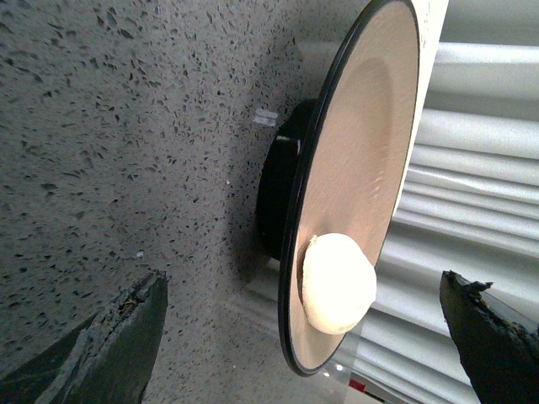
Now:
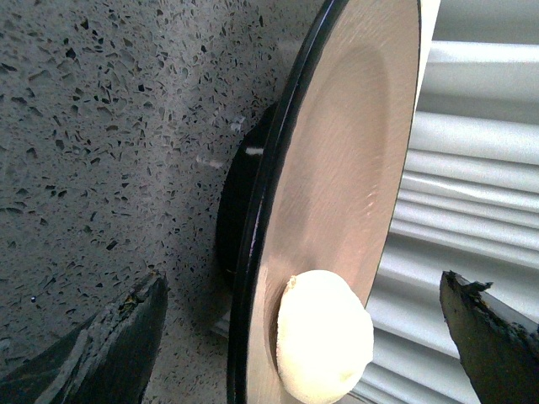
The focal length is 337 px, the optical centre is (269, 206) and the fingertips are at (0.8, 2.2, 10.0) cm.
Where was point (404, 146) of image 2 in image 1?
[406, 139]
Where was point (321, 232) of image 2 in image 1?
[336, 207]
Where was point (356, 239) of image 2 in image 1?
[365, 217]
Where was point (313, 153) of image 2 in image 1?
[331, 142]
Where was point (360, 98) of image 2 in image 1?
[369, 98]
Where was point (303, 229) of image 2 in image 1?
[322, 202]
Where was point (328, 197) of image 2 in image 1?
[342, 178]
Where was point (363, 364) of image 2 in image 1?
[367, 302]
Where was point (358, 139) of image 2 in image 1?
[367, 132]
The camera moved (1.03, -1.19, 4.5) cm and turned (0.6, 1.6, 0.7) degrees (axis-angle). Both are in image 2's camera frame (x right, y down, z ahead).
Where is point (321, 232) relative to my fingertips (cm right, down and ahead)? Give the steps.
Match in image 1: (336, 207)
Lens distortion: small
With the camera's turn undone = (336, 207) rotated by (-0.6, -1.6, -0.7) degrees = (326, 210)
Parallax in y = 210 - 232 = -22 px
Pixels from centre = 210 - 206 = 4 px
Depth = (focal length · move down - pixels from centre · move ahead) / parallax = (337 · (-1.19) - 4 · 4.5) / (-22) = (-401.03 - 18) / (-22) = -419.03 / (-22) = 19.0 cm
Right of the camera = (x - centre x) · depth / focal length = (321 - 269) · 19.0 / 337 = 2.9 cm
Down from the camera = (y - centre y) · depth / focal length = (232 - 206) · 19.0 / 337 = 1.5 cm
Offset = (right, down, depth) - fingertips = (2.9, 1.5, 19.0) - (0.8, 2.2, 10.0) = (2.1, -0.7, 9.0) cm
Between the fingers? no
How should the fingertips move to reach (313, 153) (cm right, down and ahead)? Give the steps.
Match in image 1: (331, 142)
Lens distortion: small
With the camera's turn undone = (331, 142) rotated by (-0.6, -1.6, -0.7) degrees = (320, 145)
Parallax in y = 145 - 153 = -8 px, too small to triangulate
Depth by eye ≈ 16.4 cm
Right of the camera = (x - centre x) · depth / focal length = (313 - 269) · 16.4 / 337 = 2.1 cm
Down from the camera = (y - centre y) · depth / focal length = (153 - 206) · 16.4 / 337 = -2.6 cm
Offset = (right, down, depth) - fingertips = (2.1, -2.6, 16.4) - (0.8, 2.2, 10.0) = (1.3, -4.8, 6.4) cm
Between the fingers? no
